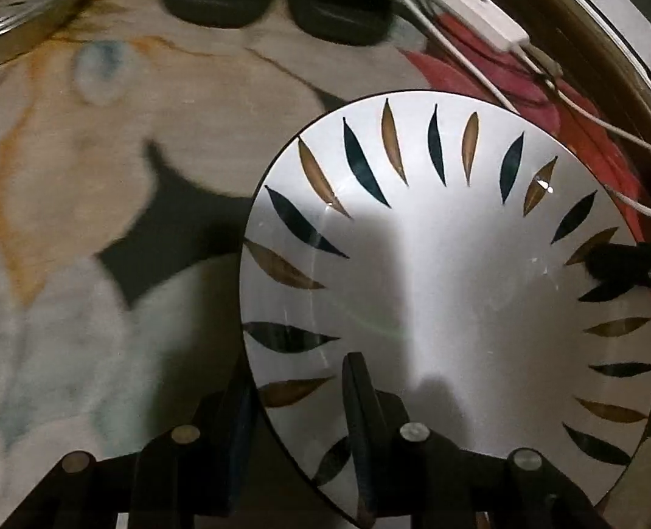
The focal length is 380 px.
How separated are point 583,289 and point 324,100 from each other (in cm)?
19.4

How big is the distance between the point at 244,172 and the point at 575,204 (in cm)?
18.0

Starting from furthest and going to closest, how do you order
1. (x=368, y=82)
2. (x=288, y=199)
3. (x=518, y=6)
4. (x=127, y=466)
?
(x=518, y=6) > (x=368, y=82) > (x=288, y=199) > (x=127, y=466)

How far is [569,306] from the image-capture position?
0.158 metres

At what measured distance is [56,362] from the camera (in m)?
0.135

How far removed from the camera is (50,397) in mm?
129

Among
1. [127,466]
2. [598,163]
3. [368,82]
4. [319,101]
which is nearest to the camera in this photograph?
[127,466]

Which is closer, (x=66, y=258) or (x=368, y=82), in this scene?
(x=66, y=258)

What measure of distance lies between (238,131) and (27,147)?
130 mm

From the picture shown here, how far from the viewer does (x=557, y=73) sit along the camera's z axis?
40.2 centimetres

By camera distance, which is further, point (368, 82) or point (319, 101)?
point (368, 82)

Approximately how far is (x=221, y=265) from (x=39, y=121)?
0.498ft

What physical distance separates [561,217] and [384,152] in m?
0.101

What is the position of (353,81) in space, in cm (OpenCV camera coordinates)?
(2.2, -13.2, 24.9)

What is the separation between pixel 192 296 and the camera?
167mm

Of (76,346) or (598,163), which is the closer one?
(76,346)

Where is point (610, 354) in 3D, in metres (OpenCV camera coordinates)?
(0.141, 0.043, 0.141)

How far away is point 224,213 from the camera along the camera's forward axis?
186 millimetres

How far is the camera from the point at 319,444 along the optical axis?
105 mm

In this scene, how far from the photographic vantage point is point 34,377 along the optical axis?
0.129 m

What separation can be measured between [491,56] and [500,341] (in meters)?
0.341

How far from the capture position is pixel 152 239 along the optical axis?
0.555 ft

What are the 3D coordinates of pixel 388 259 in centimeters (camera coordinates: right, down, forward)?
(2.6, -0.2, 15.4)
